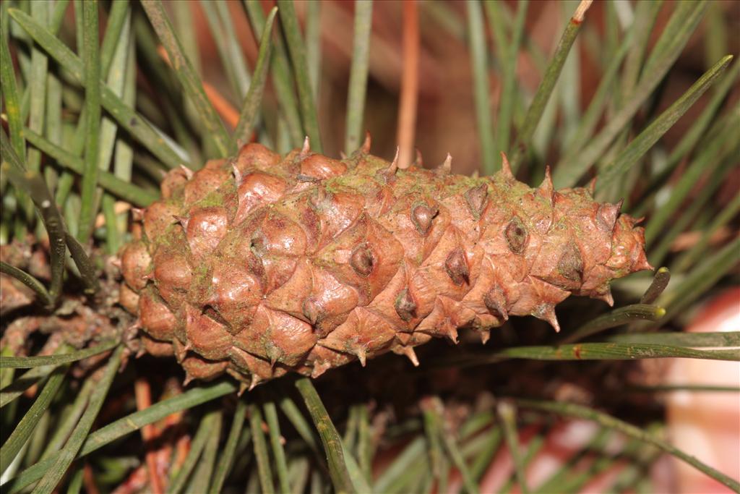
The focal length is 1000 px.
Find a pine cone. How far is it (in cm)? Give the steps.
Pixel: (353, 260)
Edges: (124, 275), (642, 238)
Apparent size = sqrt((642 - 124)**2 + (275 - 238)**2) = 519 px
Real size ~ 5.7 cm
Depth = focal length * real size / apparent size = 1000 * 5.7 / 519 = 11.0 cm
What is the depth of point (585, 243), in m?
0.111
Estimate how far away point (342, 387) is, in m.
0.136
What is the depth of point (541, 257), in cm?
11.1
